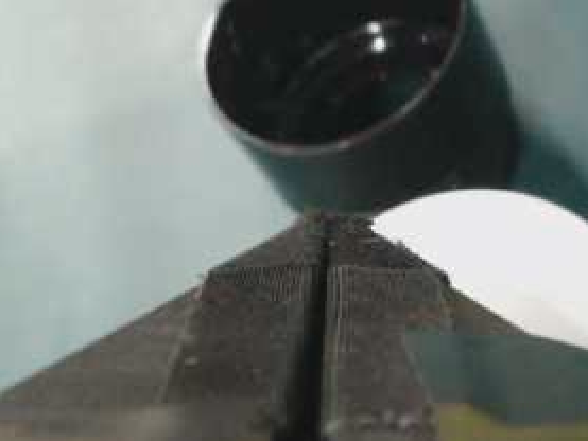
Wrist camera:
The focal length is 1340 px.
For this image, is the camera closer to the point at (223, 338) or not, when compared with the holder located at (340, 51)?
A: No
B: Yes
B
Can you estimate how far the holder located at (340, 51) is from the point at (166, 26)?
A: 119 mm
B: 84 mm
B
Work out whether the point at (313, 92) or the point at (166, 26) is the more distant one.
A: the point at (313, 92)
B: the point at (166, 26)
B
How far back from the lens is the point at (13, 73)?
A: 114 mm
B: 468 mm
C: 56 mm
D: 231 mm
B
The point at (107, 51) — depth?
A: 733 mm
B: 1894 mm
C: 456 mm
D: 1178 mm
C
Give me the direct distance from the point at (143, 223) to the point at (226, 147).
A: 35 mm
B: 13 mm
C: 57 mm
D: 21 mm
A
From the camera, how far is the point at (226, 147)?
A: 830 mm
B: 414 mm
B
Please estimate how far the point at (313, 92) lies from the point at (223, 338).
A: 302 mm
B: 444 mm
A
